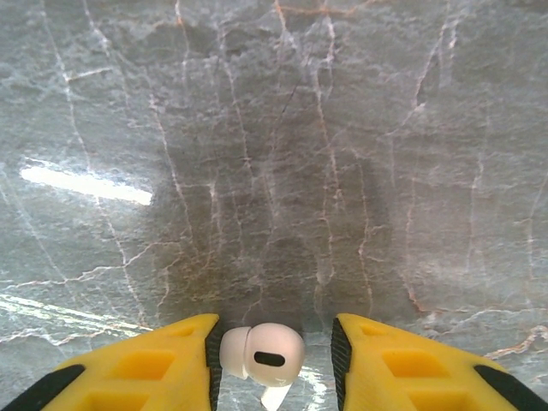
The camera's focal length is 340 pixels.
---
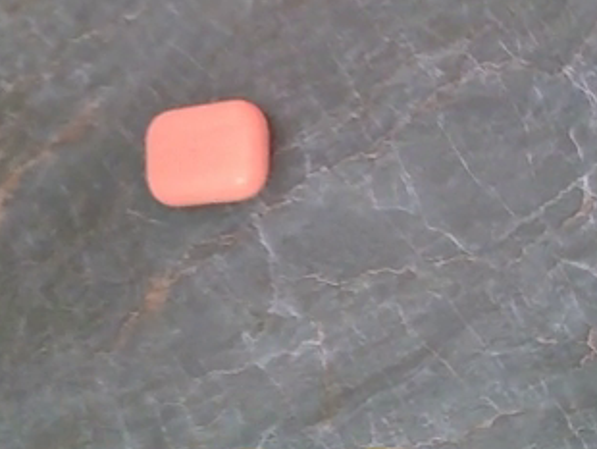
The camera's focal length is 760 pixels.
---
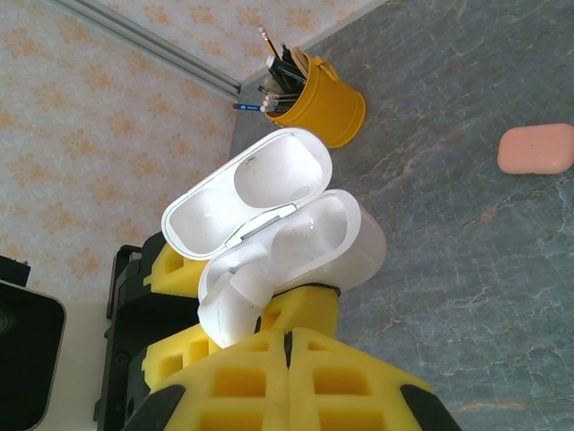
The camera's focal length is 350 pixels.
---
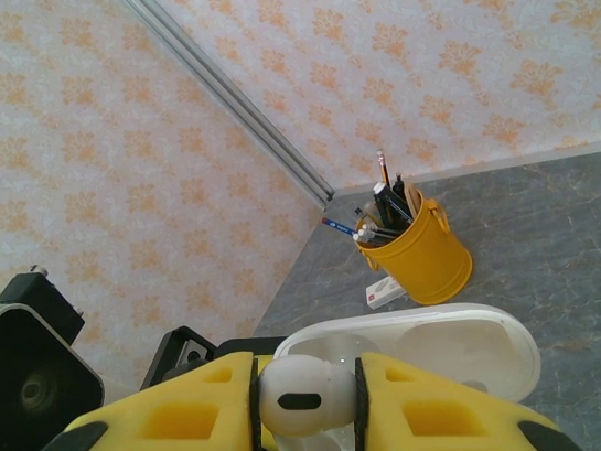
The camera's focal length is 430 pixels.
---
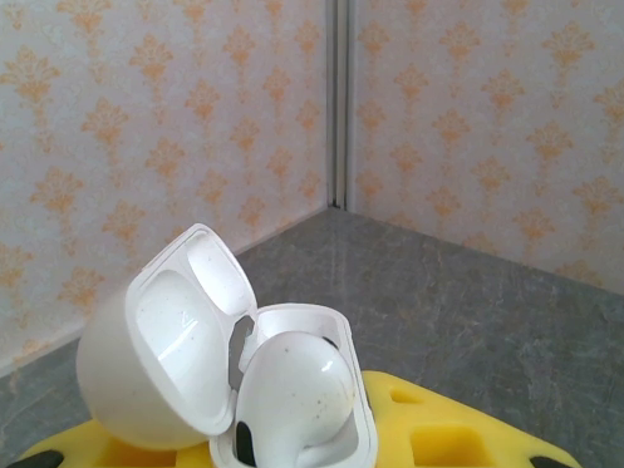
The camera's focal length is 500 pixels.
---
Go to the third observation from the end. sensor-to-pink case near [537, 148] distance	308mm.
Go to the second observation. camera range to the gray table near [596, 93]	284mm.
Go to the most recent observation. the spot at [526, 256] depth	750mm.
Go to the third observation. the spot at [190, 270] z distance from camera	123mm.
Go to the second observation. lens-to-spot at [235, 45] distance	353mm.
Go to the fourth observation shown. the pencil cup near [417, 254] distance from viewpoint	473mm.
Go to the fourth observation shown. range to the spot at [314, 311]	680mm.
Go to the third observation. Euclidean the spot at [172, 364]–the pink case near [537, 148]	340mm.
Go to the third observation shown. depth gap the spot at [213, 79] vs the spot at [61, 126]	192mm.
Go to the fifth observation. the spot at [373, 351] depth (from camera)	530mm.
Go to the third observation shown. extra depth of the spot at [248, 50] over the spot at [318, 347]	672mm.
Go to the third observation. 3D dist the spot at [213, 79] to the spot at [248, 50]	130mm.
